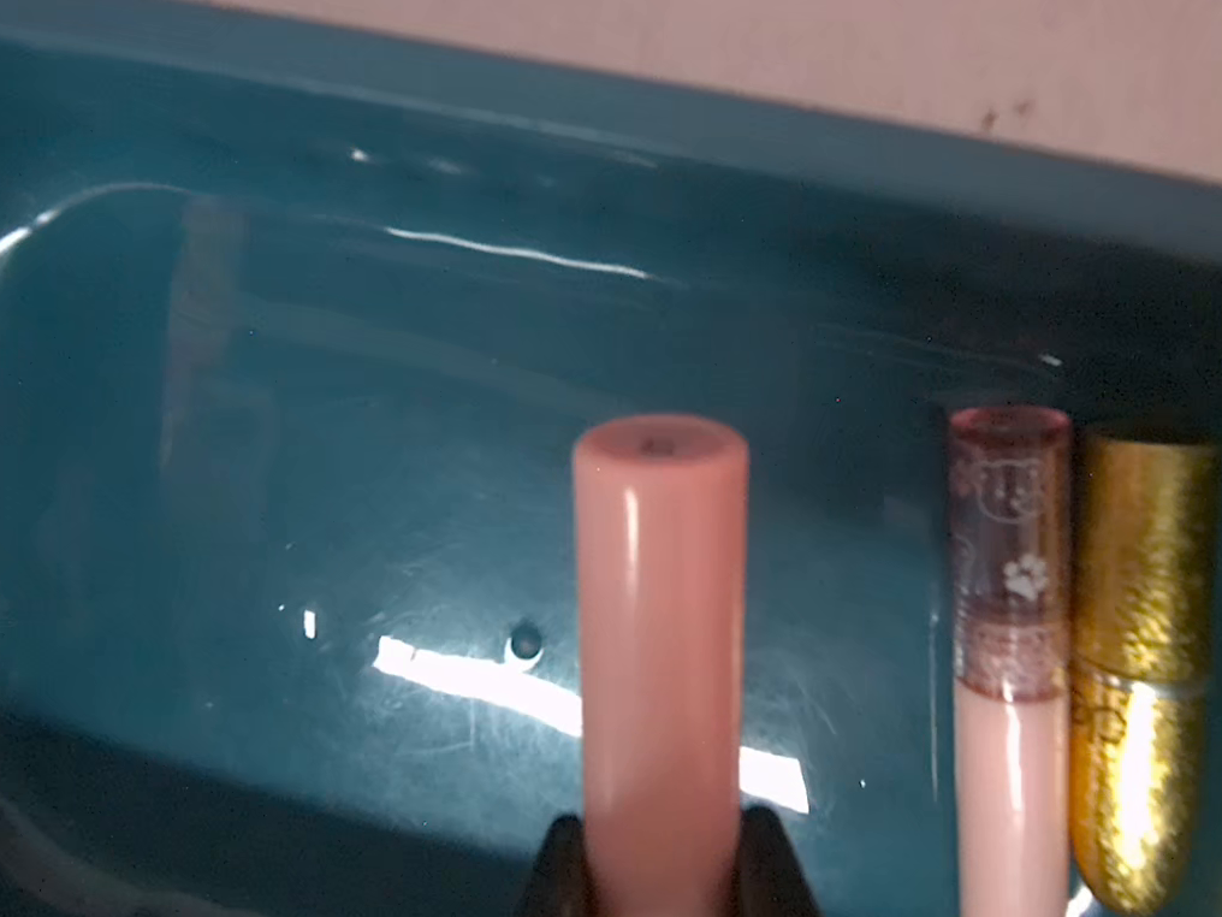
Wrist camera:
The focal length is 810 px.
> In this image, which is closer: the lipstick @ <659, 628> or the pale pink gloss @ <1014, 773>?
the lipstick
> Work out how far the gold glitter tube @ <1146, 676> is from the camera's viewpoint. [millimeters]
124mm
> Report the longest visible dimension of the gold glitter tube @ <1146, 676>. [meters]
0.073m
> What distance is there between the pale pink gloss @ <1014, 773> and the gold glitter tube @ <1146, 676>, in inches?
1.0in
